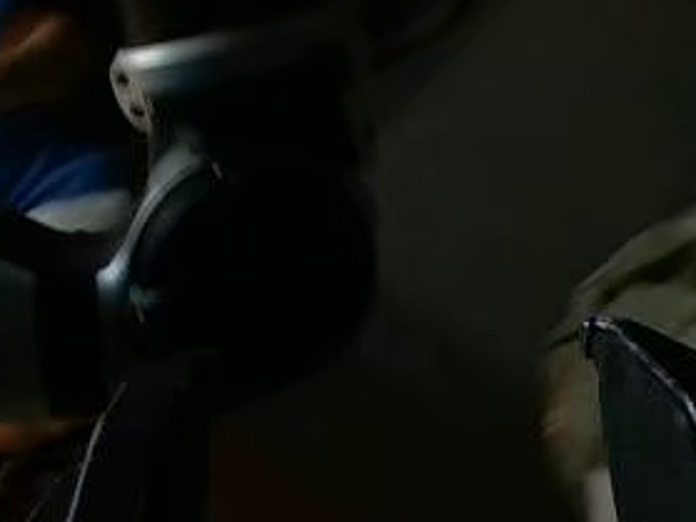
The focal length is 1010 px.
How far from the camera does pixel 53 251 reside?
0.286m

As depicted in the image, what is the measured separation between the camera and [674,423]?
0.089 metres

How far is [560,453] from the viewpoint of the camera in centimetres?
103.5

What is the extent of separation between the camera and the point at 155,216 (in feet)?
0.855

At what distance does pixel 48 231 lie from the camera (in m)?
0.295

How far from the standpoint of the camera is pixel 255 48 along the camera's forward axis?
0.256 meters

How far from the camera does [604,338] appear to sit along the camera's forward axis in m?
0.113

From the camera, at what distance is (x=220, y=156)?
0.262m

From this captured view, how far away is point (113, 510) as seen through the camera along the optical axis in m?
0.078
